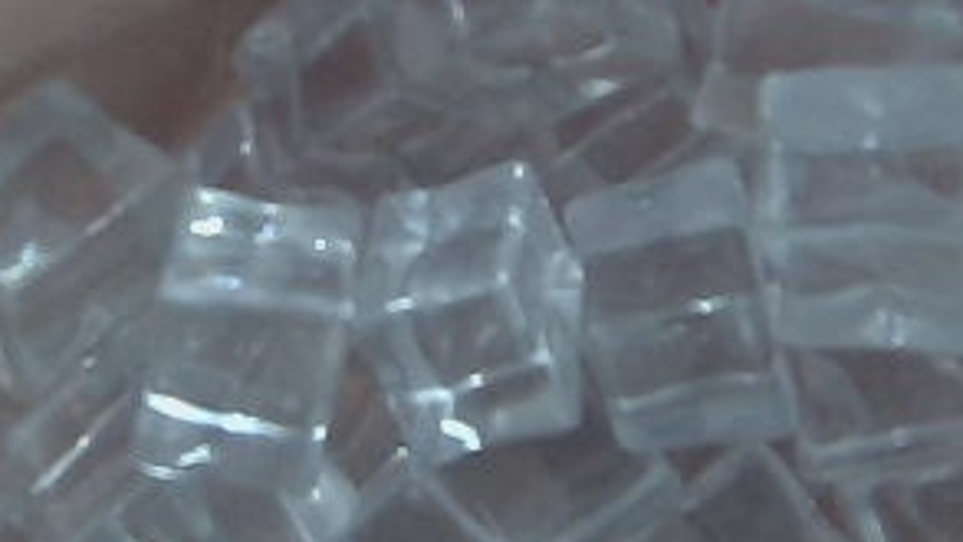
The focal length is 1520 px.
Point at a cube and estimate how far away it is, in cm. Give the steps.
Pixel: (882, 185)
Endpoints: (882, 70), (882, 346)
Size in pixels = 346 - 70 = 276 px
True size ≈ 2.8 cm
Distance = focal length · true size / size in pixels = 1520 · 2.8 / 276 = 15.4 cm
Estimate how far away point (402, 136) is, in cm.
16.5
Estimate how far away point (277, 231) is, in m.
0.16
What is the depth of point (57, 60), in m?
0.15
